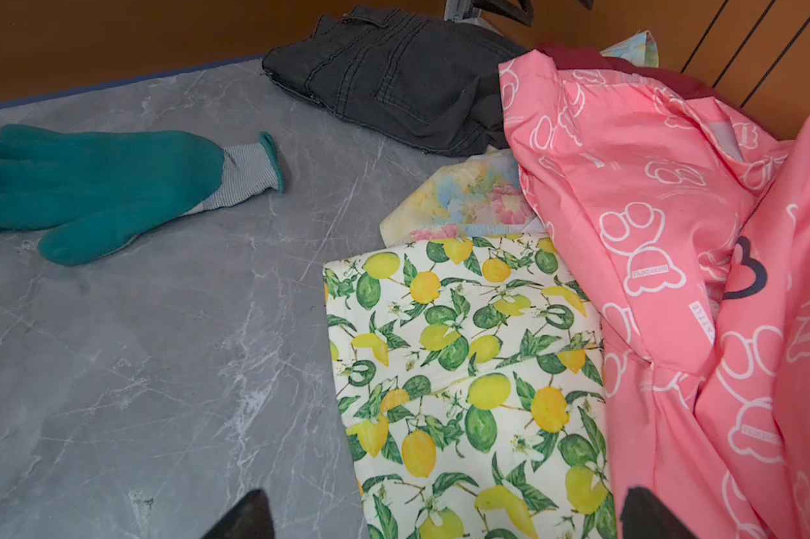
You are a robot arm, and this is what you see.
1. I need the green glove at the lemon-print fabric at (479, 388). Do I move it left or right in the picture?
right
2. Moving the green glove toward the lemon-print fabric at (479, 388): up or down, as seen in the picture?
down
